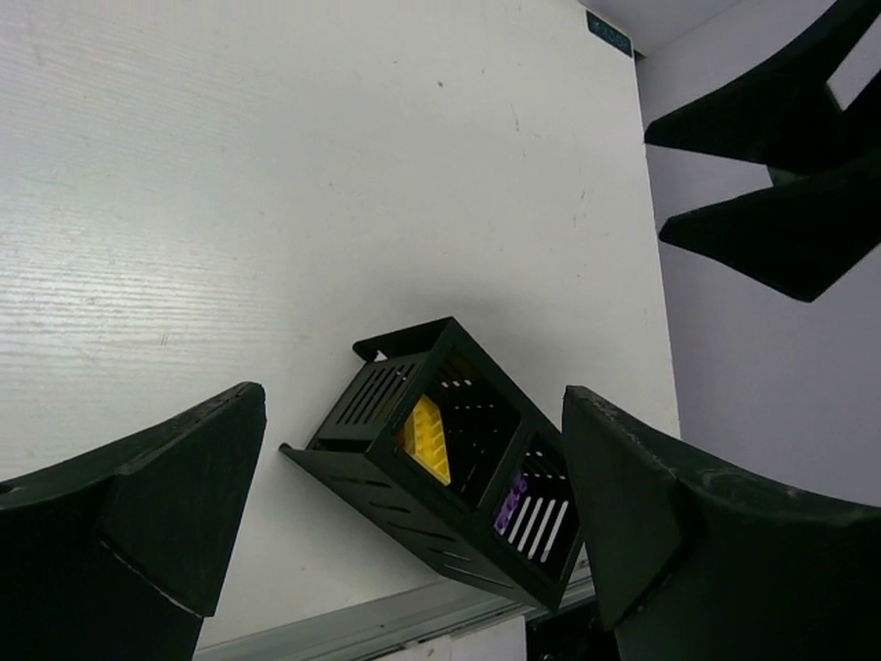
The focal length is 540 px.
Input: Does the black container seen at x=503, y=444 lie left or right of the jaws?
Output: right
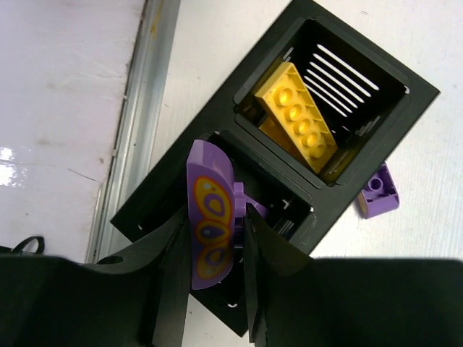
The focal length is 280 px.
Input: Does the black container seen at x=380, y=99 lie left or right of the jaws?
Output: right
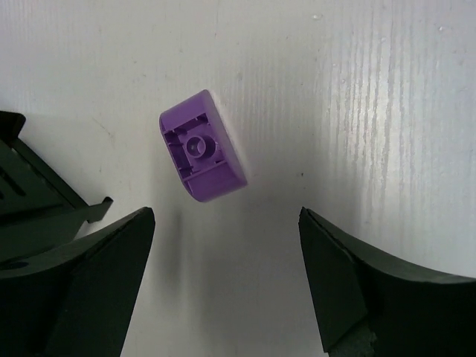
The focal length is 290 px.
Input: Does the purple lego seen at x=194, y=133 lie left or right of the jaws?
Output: left
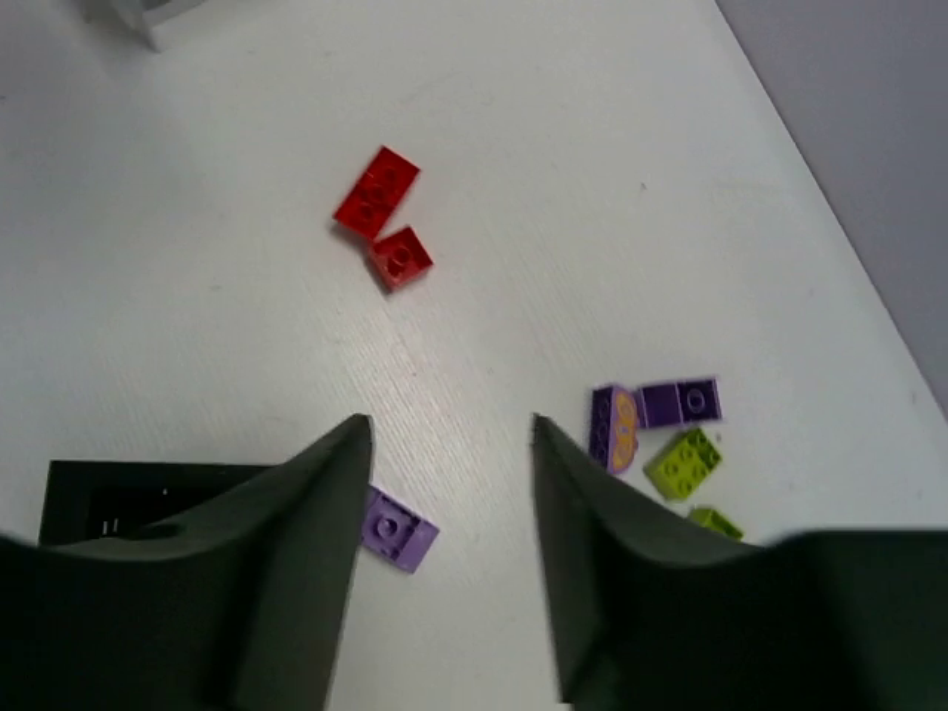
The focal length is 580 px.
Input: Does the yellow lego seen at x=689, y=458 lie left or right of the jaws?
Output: right
